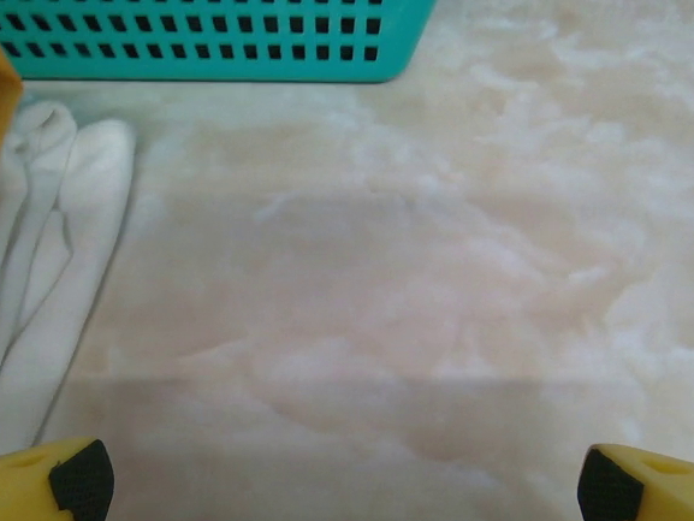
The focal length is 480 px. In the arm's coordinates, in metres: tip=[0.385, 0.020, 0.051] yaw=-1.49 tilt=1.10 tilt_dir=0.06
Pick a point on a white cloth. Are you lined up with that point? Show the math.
White cloth: pixel (54, 207)
Going straight down, the gripper lands at: (337, 508)
Error right in the picture ≈ -0.101 m
Error up in the picture ≈ 0.092 m
Picture right, in the arm's axes = (cos(yaw), sin(yaw)) = (cos(-1.49), sin(-1.49)) = (0.081, -0.997)
Picture up, in the arm's axes = (-sin(yaw), cos(yaw)) = (0.997, 0.081)
Move = error right · picture right + error up · picture up = -0.101 · (0.081, -0.997) + 0.092 · (0.997, 0.081) = (0.084, 0.108) m
New position = tip + move = (0.385, 0.020) + (0.084, 0.108) = (0.469, 0.128) m
Distance to move = √(0.084² + 0.108²) = 0.137 m
Lined up (within 0.02 m)? 0.137 ≥ 0.02, so no
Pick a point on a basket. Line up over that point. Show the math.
Basket: pixel (312, 41)
Going straight down, the gripper lands at: (337, 508)
Error right in the picture ≈ -0.014 m
Error up in the picture ≈ 0.179 m
Picture right, in the arm's axes = (cos(yaw), sin(yaw)) = (cos(-1.49), sin(-1.49)) = (0.081, -0.997)
Picture up, in the arm's axes = (-sin(yaw), cos(yaw)) = (0.997, 0.081)
Move = error right · picture right + error up · picture up = -0.014 · (0.081, -0.997) + 0.179 · (0.997, 0.081) = (0.177, 0.028) m
New position = tip + move = (0.385, 0.020) + (0.177, 0.028) = (0.562, 0.048) m
Distance to move = √(0.177² + 0.028²) = 0.179 m
Already lined up (within 0.02 m)? 0.179 ≥ 0.02, so no
